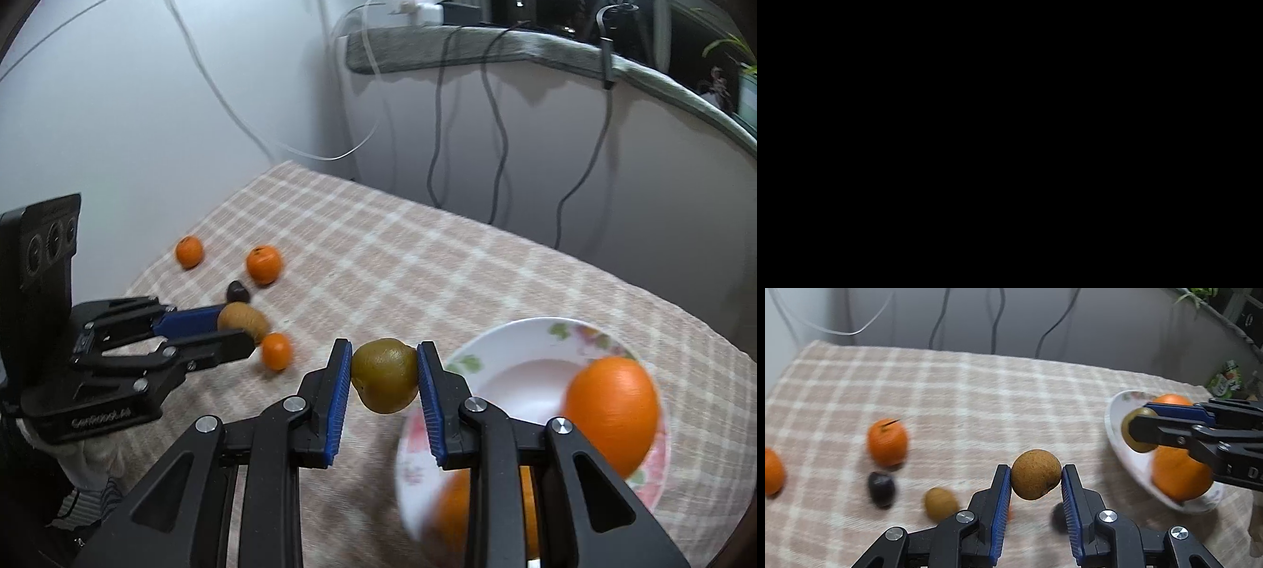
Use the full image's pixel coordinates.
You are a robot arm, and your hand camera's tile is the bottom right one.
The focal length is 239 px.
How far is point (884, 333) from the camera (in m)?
0.414
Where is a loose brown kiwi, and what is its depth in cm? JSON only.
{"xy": [941, 504], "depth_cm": 14.0}
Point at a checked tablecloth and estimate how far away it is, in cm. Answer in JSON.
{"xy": [972, 401], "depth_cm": 24.3}
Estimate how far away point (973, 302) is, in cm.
42.8
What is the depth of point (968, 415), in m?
0.228
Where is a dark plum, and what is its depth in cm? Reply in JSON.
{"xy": [881, 488], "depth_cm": 13.5}
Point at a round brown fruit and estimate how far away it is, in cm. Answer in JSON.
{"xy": [1036, 473], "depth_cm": 11.0}
